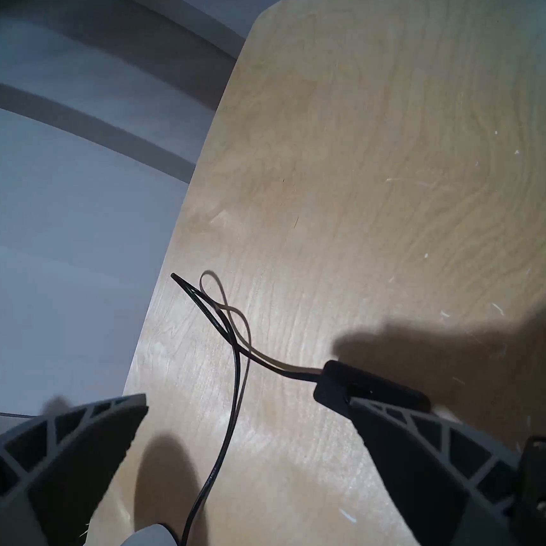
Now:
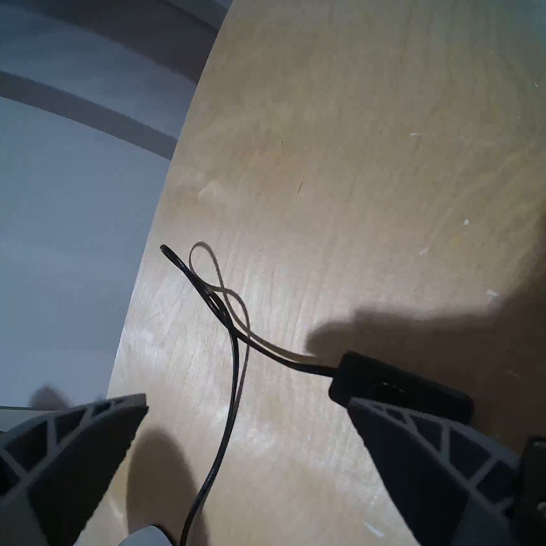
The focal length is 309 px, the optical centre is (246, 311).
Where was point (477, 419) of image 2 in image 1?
hidden
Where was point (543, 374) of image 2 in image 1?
[486, 381]
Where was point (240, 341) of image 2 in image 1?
[242, 354]
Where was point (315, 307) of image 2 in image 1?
[305, 324]
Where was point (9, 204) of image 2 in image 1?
[31, 220]
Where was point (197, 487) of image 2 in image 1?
[199, 486]
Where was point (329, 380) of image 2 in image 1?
[314, 385]
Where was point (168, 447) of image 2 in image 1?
[175, 450]
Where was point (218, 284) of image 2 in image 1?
[224, 303]
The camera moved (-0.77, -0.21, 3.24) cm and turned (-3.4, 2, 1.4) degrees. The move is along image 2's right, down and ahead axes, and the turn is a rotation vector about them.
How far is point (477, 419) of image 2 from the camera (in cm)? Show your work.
In image 1: hidden, so can't triangulate
Depth by eye: about 10.9 cm
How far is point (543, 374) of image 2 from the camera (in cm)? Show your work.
In image 1: (486, 381)
Lens distortion: too large to triangulate
Depth by eye: about 9.4 cm
